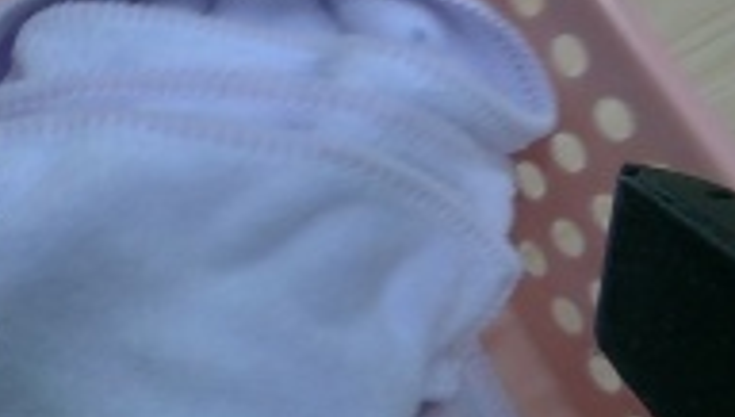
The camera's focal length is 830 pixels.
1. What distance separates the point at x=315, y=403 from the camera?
16.6 cm.
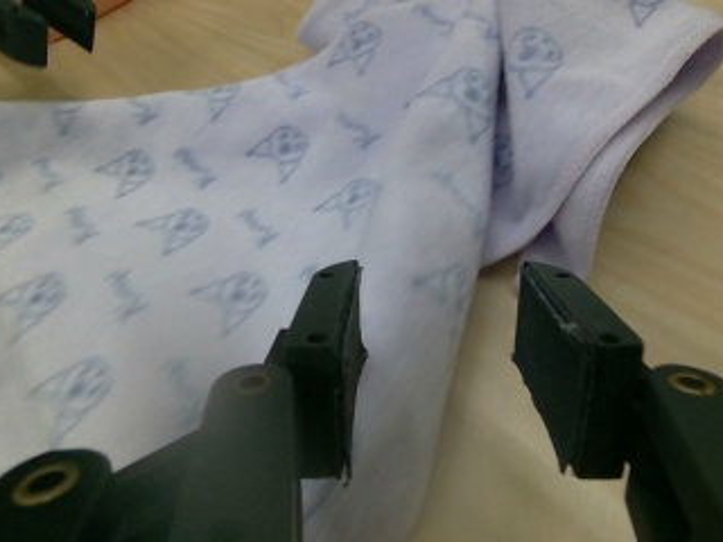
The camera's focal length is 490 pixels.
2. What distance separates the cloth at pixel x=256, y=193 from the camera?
22.6 cm.
